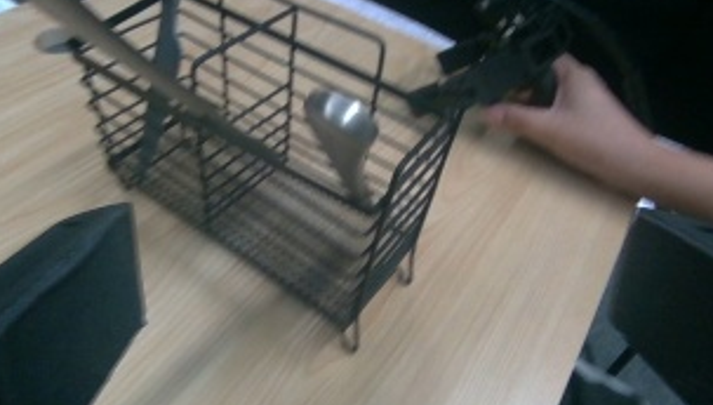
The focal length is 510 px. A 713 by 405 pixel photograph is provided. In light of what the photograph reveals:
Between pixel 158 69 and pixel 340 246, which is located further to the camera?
pixel 340 246

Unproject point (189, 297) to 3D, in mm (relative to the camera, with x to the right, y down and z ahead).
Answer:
(-104, 59, 309)

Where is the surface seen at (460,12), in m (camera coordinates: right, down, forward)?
(0.264, -0.488, 1.335)

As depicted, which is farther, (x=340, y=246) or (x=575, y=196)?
(x=575, y=196)

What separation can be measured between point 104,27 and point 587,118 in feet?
1.165

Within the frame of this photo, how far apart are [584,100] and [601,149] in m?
0.041

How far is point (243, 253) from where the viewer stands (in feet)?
1.095

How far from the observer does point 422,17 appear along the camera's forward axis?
140.7 centimetres

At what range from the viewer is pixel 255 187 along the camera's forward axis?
0.376m

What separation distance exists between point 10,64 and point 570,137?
48.3cm

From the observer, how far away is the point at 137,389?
0.877 ft

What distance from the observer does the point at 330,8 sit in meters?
0.574

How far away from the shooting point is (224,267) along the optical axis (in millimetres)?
328

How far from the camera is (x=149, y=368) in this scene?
27.6cm

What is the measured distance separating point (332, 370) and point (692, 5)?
1108 mm

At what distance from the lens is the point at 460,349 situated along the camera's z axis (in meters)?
0.312

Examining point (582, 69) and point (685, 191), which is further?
point (582, 69)
